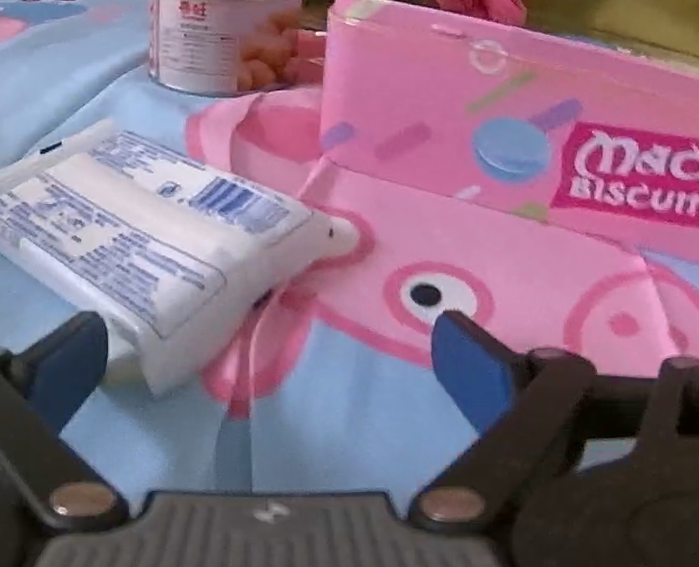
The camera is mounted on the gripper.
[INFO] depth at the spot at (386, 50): 212 mm
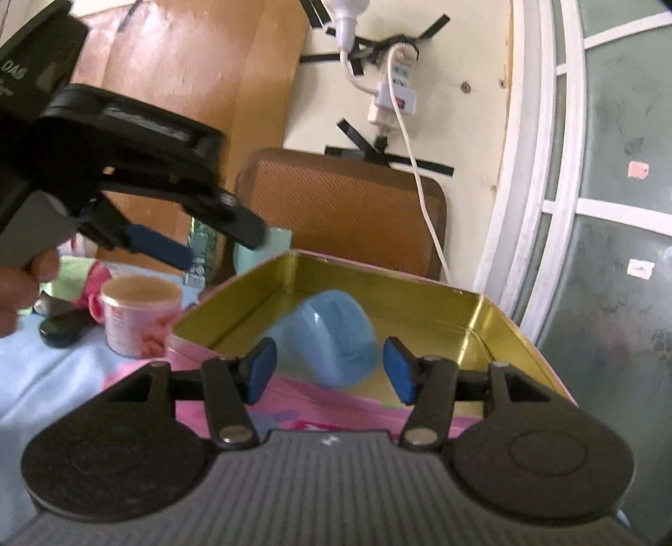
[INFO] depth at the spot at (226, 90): 455 mm
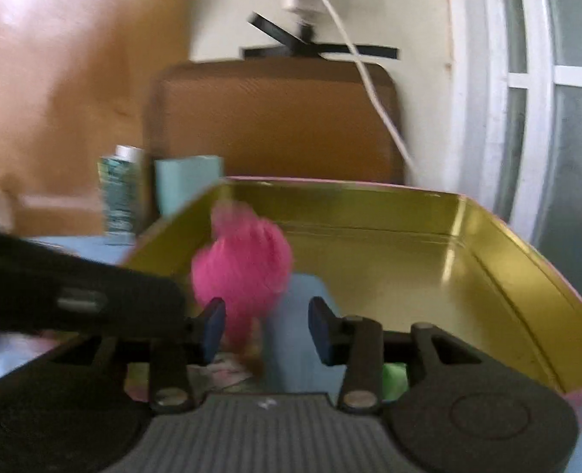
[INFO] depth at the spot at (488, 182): 438 mm
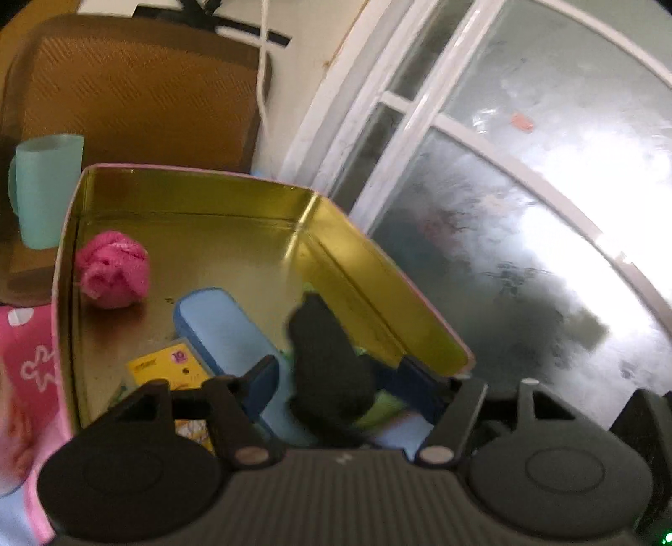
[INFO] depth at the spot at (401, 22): 380 mm
